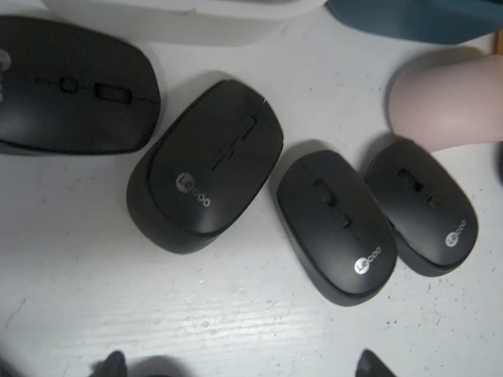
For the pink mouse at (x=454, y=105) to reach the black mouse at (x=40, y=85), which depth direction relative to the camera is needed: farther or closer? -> closer
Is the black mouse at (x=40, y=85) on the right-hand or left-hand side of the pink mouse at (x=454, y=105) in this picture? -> left
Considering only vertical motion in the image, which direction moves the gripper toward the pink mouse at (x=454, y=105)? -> up
